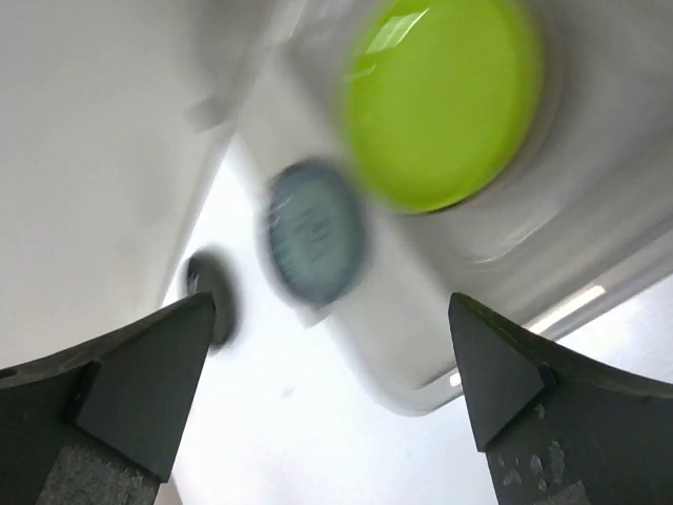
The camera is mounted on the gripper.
[request] Depth-wise, the spot at pixel (x=472, y=133) or the spot at pixel (x=23, y=264): which comes first? Reply in plain English.
[reply] Going with the spot at pixel (x=472, y=133).
[request] Is the spot at pixel (x=12, y=221) less than 20cm from the camera? True or false?
[reply] False
[request] From the camera, how far is the spot at pixel (x=501, y=472), in centimetres? Reply in plain English.
[reply] The depth is 10.0cm.
[request] Camera distance of the spot at pixel (x=323, y=158), in centimetres? Reply in plain English.
[reply] Depth: 41.4cm.
[request] How far are the spot at pixel (x=323, y=158) and the spot at pixel (x=501, y=472) from each other, in centimetres? Reply in plain English.
[reply] About 35.1cm, straight-line.
[request] Need depth of the spot at pixel (x=263, y=216) from the camera. Measure in centimetres. Reply in plain English.
[reply] Close to 50.1cm.
